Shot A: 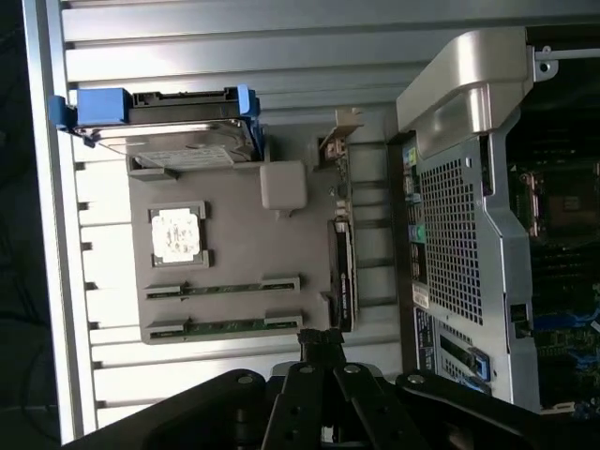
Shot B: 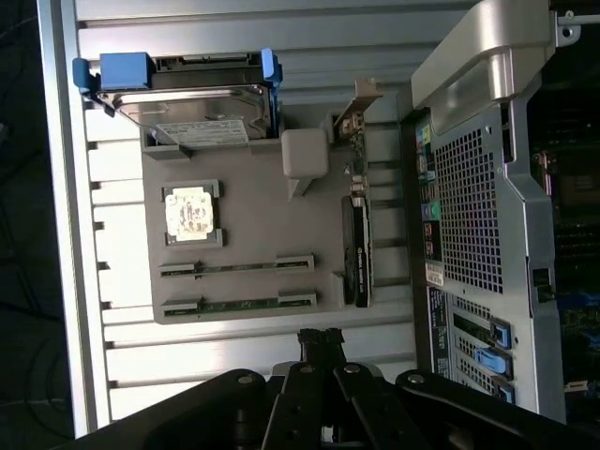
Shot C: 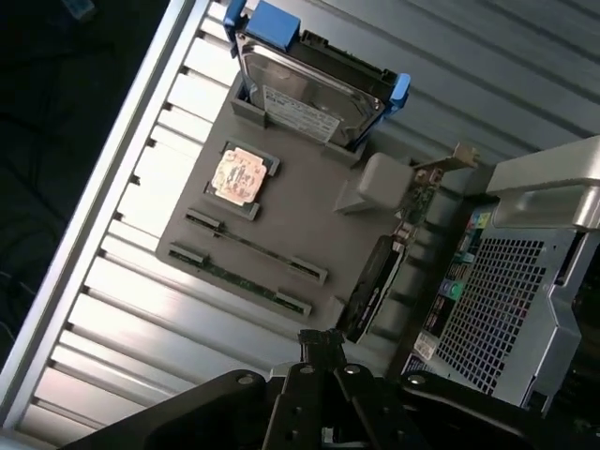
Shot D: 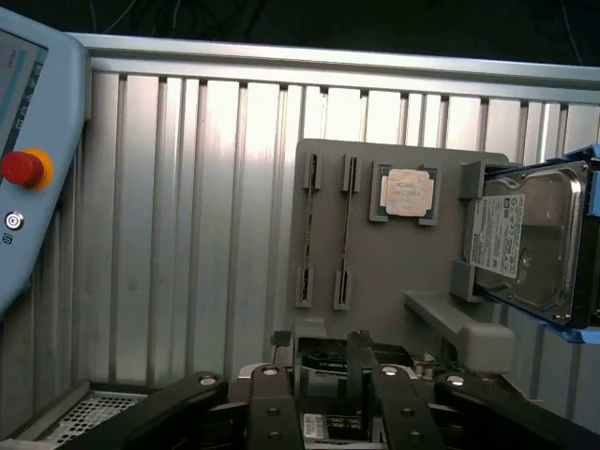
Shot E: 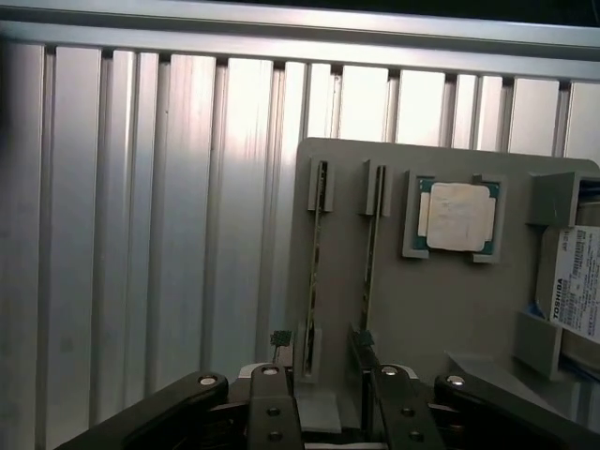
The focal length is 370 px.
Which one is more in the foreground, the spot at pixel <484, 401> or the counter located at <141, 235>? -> The spot at pixel <484, 401>.
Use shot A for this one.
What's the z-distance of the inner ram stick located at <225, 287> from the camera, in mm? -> 357 mm.
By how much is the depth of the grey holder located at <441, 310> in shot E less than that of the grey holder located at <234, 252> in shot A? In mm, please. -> 107 mm.
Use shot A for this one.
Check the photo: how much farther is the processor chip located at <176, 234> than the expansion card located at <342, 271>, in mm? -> 52 mm.
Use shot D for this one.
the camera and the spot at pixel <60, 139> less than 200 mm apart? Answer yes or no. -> No.
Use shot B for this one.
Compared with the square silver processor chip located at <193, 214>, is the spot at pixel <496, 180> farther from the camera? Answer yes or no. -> No.
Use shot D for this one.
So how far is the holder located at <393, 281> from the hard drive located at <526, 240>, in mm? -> 132 mm.
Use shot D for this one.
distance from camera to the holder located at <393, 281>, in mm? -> 363 mm.
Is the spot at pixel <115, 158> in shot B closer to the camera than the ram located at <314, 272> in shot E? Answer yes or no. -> No.
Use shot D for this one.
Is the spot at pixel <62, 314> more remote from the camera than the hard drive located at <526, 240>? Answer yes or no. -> Yes.
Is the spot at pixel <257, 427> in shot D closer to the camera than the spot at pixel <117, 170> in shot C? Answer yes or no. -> Yes.
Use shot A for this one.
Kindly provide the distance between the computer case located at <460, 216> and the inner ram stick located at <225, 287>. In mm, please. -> 220 mm.
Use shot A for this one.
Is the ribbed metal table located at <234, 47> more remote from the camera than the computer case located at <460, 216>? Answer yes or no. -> Yes.
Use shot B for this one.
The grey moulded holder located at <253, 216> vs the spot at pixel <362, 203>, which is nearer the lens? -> The spot at pixel <362, 203>.
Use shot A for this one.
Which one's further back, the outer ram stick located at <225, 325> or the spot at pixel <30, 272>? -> The spot at pixel <30, 272>.
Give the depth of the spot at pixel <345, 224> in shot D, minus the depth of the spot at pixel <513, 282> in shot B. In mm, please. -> 135 mm.
